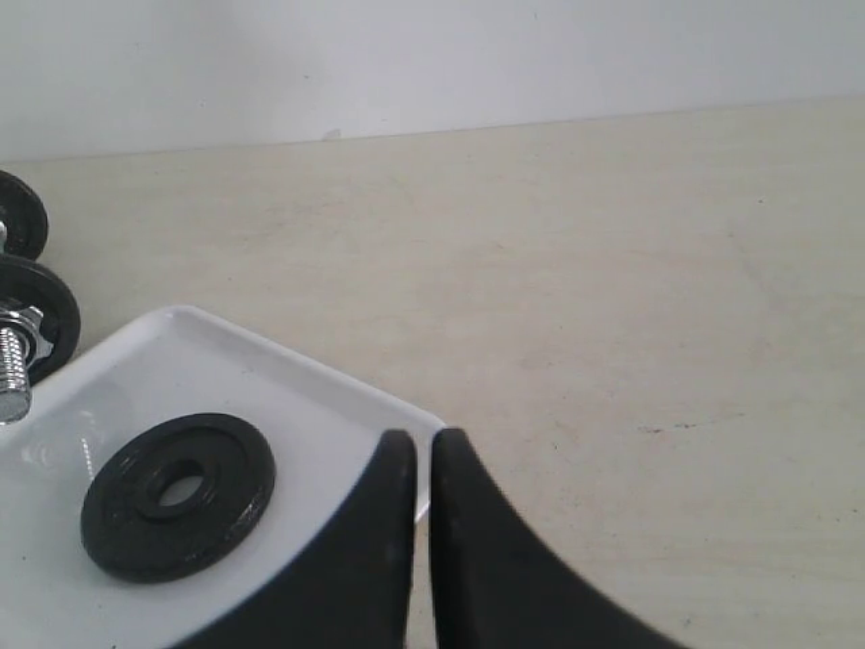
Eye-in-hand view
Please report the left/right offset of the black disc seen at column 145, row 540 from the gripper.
For the black disc seen at column 145, row 540: 12.8 cm to the left.

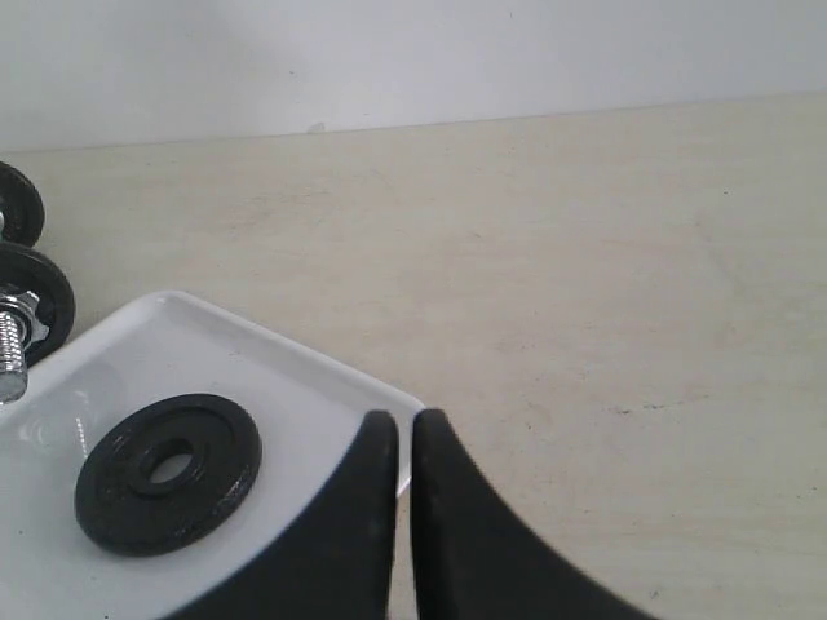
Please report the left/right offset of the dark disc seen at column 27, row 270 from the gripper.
For the dark disc seen at column 27, row 270: 23.6 cm to the left.

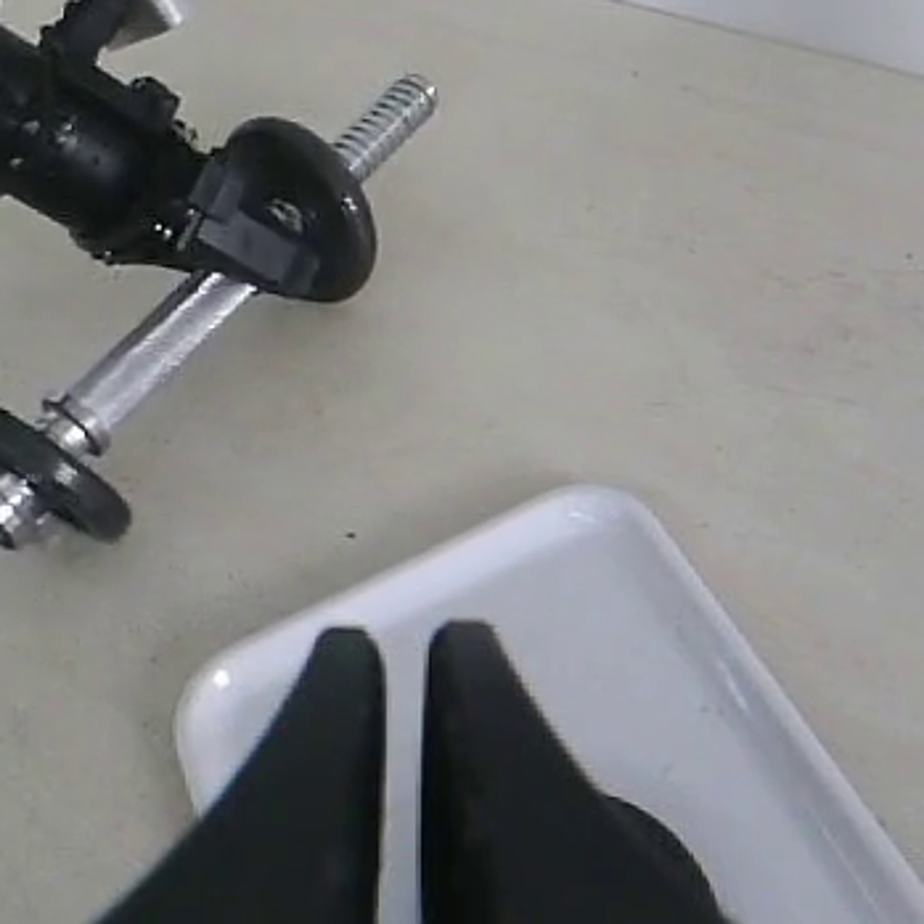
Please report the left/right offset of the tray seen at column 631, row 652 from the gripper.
For the tray seen at column 631, row 652: 8.4 cm to the right.

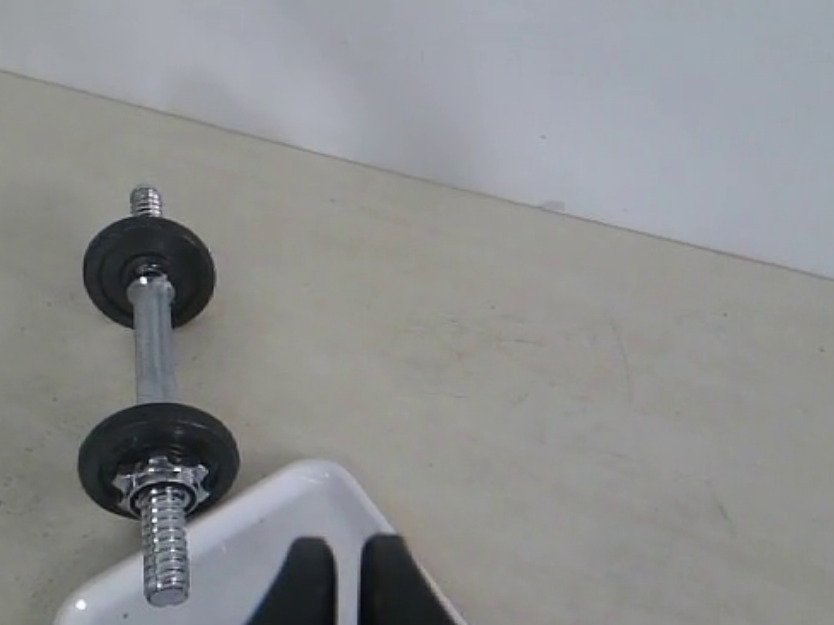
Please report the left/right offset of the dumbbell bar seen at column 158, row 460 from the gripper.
For the dumbbell bar seen at column 158, row 460: 10.6 cm to the left.

